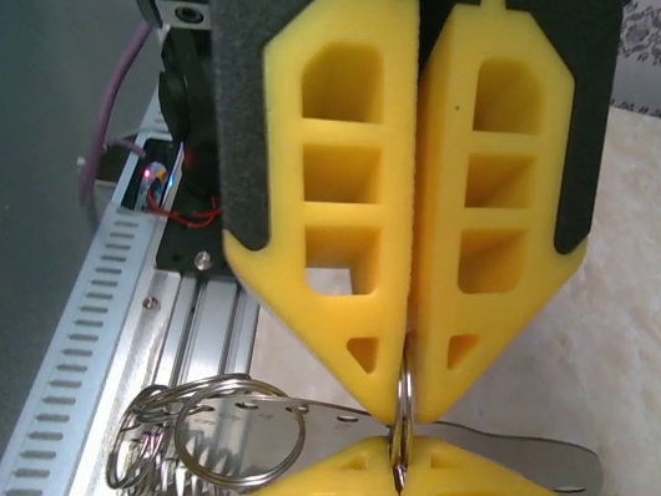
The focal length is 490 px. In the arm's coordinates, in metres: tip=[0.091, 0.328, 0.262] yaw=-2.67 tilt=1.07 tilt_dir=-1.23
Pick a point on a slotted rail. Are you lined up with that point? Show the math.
Slotted rail: at (87, 348)
Spot straight below the gripper: (401, 463)
Error right in the picture ~ -0.152 m
Error up in the picture ~ 0.124 m
Picture right, in the arm's axes = (cos(yaw), sin(yaw)) = (cos(-2.67), sin(-2.67)) = (-0.891, -0.454)
Picture up, in the arm's axes = (-sin(yaw), cos(yaw)) = (0.454, -0.891)
Move = error right * picture right + error up * picture up = -0.152 * (-0.891, -0.454) + 0.124 * (0.454, -0.891) = (0.192, -0.041) m
Target = tip + move = (0.091, 0.328) + (0.192, -0.041) = (0.283, 0.287) m
Length of the move = sqrt(0.192**2 + (-0.041)**2) = 0.196 m
Lined up (within 0.02 m)? 0.196 >= 0.02, so no
